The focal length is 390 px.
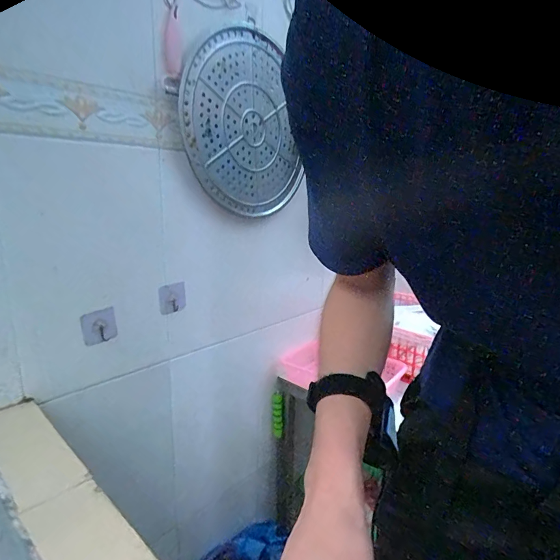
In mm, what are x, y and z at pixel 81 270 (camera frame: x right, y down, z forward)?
(-328, -15, 651)

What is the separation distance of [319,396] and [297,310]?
27.62 inches

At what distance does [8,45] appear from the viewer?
0.542m

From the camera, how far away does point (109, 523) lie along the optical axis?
1.290 ft

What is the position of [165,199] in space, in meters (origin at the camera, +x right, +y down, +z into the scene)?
(-0.209, -0.147, 0.722)

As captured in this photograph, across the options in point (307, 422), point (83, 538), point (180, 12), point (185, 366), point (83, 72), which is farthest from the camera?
point (307, 422)

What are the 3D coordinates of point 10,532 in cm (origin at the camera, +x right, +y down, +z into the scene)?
(-26.3, 24.6, 38.5)

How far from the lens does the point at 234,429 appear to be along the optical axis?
96.3cm

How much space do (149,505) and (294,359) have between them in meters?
0.471

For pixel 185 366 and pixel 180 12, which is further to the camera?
pixel 185 366

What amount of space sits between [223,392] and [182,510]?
27.2cm

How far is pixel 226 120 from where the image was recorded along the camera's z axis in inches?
30.18

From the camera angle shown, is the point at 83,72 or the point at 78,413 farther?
the point at 78,413

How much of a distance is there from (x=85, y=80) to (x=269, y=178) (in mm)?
398

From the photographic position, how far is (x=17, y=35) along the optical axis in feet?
1.776

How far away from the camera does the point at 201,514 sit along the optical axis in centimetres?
92.1

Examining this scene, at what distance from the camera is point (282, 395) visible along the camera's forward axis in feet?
3.442

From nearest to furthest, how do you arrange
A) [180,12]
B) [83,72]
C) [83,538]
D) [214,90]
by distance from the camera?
[83,538]
[83,72]
[180,12]
[214,90]

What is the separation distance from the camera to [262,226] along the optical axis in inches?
37.57

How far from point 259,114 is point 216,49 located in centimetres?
14.6

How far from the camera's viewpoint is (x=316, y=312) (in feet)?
3.620

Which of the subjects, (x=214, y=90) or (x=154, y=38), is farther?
(x=214, y=90)

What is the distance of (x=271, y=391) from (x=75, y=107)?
2.477 feet
